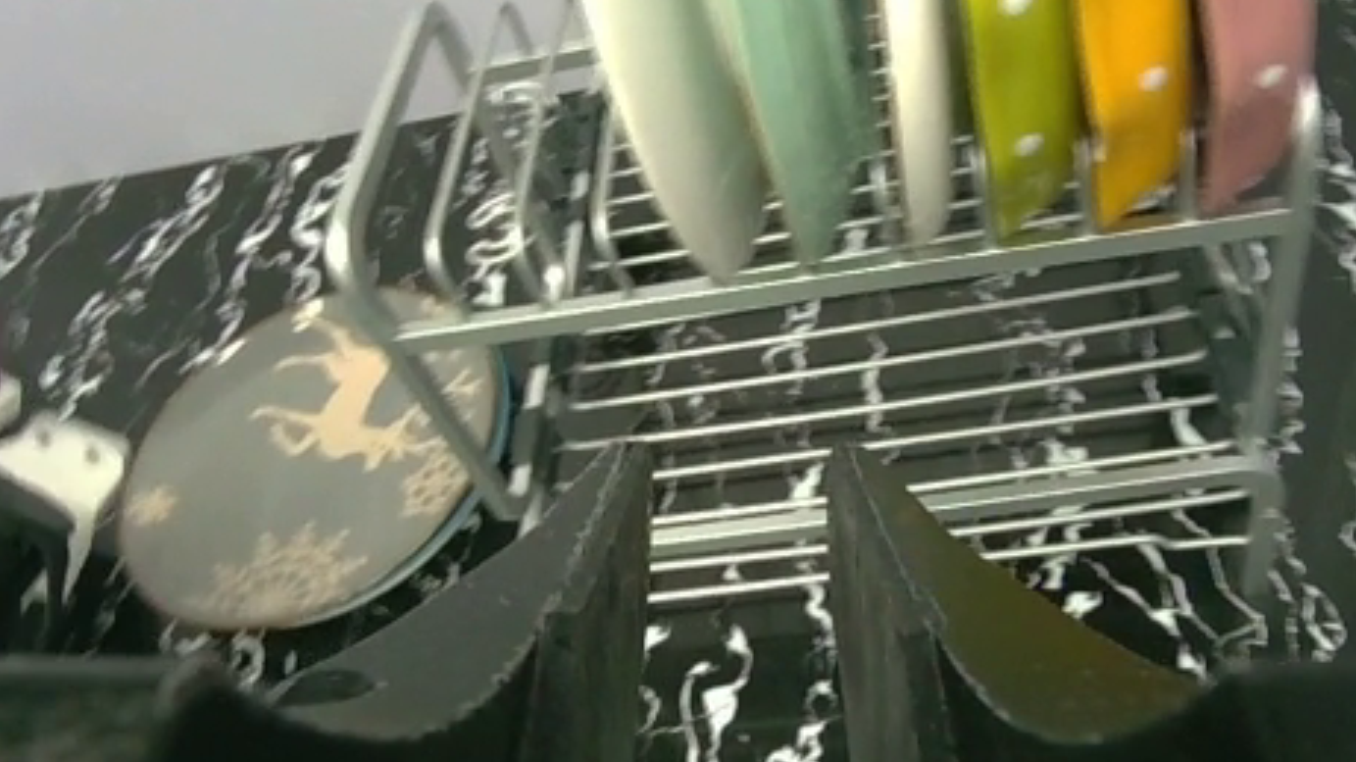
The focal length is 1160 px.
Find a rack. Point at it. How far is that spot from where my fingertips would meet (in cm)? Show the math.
Where the fingertips would meet: pixel (736, 472), depth ≈ 14.9 cm
Rack: pixel (1069, 383), depth ≈ 55.8 cm
Ahead = object depth − fingertip depth = 55.8 − 14.9 = 40.9 cm
Right of the fingertips ≈ 15.6 cm
Down from the fingertips ≈ 1.1 cm
Total distance = √(ahead² + right² + down²) = √(40.9² + 15.6² + 1.1²) = 43.8 cm
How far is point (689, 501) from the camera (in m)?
0.568
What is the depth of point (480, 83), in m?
0.489
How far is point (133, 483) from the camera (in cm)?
61.9
